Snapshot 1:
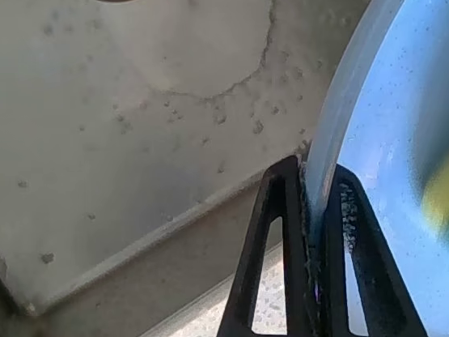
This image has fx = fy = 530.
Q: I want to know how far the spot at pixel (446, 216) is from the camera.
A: 17.7cm
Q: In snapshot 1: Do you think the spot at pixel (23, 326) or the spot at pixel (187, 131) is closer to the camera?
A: the spot at pixel (23, 326)
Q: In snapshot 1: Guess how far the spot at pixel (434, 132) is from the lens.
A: 16.6cm
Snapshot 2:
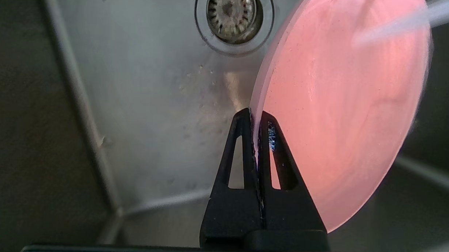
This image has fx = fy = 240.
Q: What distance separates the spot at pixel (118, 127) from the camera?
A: 34.9cm
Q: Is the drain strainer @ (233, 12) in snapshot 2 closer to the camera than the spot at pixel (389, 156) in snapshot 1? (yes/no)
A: no
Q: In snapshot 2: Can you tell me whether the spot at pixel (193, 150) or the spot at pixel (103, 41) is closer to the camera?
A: the spot at pixel (103, 41)
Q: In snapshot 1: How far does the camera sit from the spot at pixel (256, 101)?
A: 54.0cm
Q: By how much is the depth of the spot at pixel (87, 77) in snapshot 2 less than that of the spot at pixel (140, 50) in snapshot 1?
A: 18.9cm
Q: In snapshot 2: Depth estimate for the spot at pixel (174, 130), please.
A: 36.5cm
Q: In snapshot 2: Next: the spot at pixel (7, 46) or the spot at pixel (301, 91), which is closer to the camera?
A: the spot at pixel (301, 91)
